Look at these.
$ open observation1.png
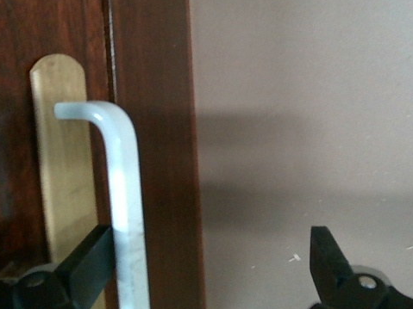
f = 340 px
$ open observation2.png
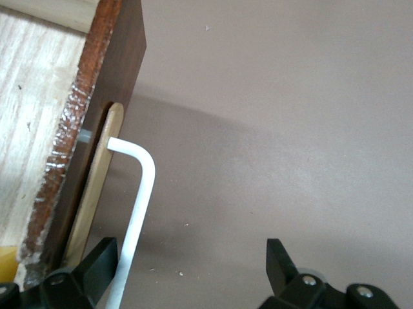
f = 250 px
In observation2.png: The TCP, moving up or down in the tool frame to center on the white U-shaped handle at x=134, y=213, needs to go 3 centimeters up.
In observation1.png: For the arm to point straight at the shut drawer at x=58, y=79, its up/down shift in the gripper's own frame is 8 centimeters up.
